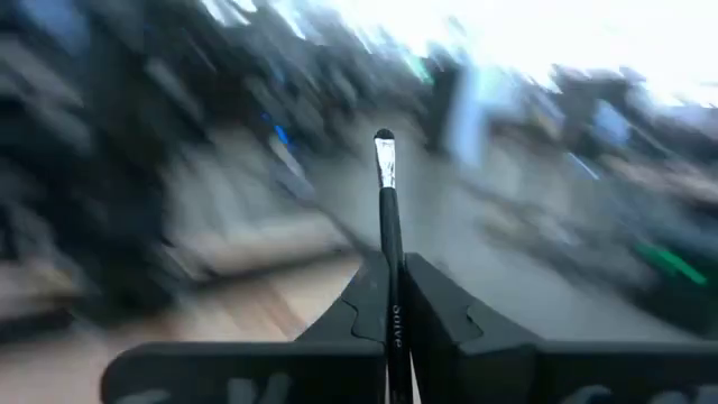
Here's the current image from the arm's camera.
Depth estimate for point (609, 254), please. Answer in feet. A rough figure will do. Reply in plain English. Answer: The distance from the camera to point (609, 254) is 8 feet.
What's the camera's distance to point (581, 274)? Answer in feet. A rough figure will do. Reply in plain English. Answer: The distance from the camera to point (581, 274) is 9 feet.
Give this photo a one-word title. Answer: Brush
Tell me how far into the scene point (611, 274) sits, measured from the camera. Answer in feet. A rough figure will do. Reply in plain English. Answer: The depth at point (611, 274) is 8 feet.
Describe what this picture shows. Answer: A black gripper holds a thin dark brush with a silver band upright in front of a heavily motion-blurred, cluttered room.
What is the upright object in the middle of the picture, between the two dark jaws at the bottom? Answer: A thin makeup-style brush
